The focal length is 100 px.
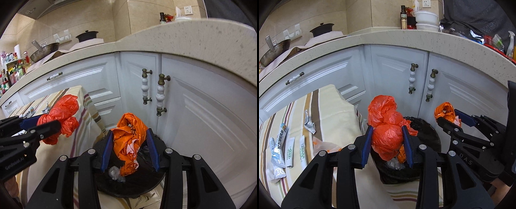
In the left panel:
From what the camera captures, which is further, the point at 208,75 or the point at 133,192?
the point at 133,192

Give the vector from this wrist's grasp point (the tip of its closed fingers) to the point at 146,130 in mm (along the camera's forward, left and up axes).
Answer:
(-12, -19, 9)

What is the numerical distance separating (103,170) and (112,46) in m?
0.582

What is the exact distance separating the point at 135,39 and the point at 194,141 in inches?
12.43

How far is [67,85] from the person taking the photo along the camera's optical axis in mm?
518

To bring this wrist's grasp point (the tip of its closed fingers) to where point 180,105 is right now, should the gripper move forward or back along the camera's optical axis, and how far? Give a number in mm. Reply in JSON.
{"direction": "forward", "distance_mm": 76}

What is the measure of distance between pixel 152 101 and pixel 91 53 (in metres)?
0.430

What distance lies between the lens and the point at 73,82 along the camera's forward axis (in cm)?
52.8

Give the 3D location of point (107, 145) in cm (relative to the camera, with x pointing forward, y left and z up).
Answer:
(8.8, 2.2, -3.6)

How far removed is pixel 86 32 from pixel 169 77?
77.7 centimetres

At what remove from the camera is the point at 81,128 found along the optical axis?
275 millimetres

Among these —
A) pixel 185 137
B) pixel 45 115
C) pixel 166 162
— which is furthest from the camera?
pixel 185 137

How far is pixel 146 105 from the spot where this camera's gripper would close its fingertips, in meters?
0.267

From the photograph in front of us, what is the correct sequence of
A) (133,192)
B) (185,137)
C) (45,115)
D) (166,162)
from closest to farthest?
(166,162)
(45,115)
(185,137)
(133,192)

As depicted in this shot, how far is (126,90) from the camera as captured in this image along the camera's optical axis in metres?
0.635

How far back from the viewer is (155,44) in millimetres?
172

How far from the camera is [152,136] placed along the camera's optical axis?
0.099 m

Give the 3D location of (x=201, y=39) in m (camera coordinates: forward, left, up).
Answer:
(0.076, -0.090, 0.087)

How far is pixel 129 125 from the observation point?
12.0 cm

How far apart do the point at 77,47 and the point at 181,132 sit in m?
0.766

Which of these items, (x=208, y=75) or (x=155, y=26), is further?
(x=155, y=26)

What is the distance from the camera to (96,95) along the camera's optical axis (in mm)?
634

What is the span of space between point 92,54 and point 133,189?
655 mm

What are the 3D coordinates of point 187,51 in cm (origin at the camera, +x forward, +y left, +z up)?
(11.0, -8.4, 8.2)

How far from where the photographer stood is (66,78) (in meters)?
0.498

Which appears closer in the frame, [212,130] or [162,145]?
[162,145]

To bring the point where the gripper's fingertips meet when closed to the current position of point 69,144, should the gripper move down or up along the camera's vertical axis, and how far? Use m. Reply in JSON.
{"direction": "down", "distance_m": 0.054}
